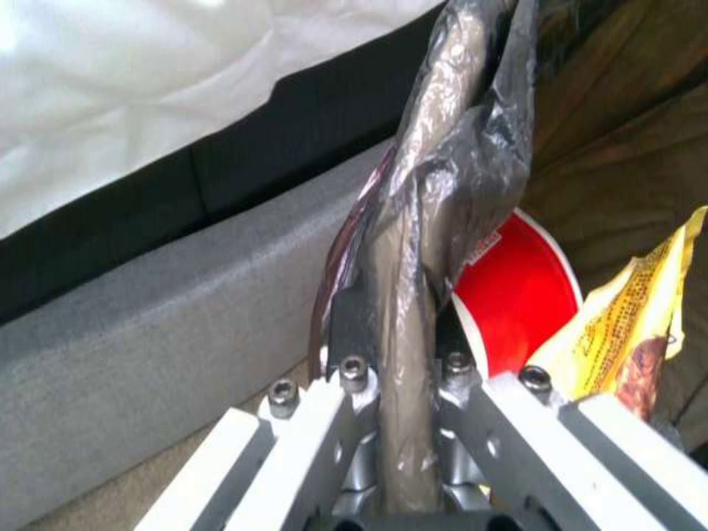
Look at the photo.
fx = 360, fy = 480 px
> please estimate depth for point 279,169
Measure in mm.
334 mm
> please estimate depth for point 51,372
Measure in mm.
265 mm
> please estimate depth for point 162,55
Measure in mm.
188 mm
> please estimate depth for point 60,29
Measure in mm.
154 mm
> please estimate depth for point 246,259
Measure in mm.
313 mm
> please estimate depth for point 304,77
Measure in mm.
294 mm
